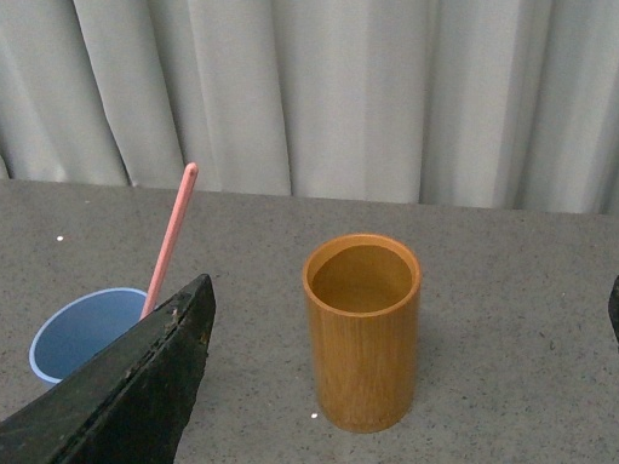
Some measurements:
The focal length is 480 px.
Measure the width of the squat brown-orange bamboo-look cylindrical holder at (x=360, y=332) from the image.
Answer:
about 7.4 cm
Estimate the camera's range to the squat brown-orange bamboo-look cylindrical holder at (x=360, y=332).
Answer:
about 30.9 cm
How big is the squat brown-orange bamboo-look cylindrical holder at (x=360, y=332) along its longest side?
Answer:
about 15.2 cm
